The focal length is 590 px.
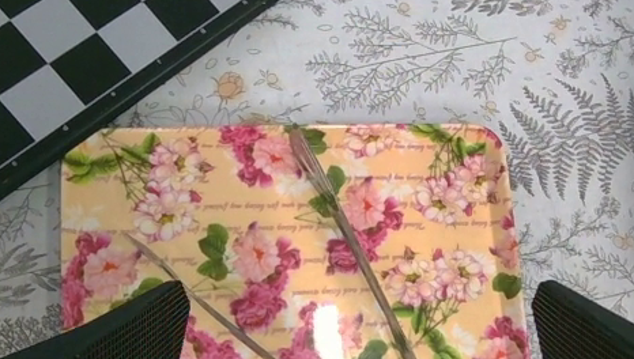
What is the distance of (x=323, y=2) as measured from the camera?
0.439 meters

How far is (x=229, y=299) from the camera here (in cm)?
37.9

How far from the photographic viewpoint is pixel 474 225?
413 mm

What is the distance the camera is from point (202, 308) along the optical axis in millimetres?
376

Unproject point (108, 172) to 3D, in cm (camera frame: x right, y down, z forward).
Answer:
(-13.3, -0.4, 38.9)

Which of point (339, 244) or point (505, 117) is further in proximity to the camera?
point (505, 117)

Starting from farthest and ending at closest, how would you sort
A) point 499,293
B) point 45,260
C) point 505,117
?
1. point 505,117
2. point 499,293
3. point 45,260

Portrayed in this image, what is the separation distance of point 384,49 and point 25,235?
10.72 inches

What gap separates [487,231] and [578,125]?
120 millimetres

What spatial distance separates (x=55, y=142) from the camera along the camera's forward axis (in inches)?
14.68

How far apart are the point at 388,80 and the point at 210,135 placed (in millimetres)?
136

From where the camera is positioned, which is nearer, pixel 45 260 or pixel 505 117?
pixel 45 260

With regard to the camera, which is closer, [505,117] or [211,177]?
[211,177]

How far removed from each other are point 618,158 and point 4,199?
0.438 m

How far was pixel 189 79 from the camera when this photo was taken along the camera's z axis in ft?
1.358

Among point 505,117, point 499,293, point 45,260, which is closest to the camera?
point 45,260

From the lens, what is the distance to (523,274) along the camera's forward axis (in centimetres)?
41.4

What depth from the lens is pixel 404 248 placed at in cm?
40.1

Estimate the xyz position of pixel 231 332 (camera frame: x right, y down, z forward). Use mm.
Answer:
(-51, 93, 354)

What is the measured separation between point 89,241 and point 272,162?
0.126 meters

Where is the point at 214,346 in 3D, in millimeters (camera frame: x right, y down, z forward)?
(-64, 106, 371)

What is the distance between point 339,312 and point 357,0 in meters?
0.229

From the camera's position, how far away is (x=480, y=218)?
41.5cm
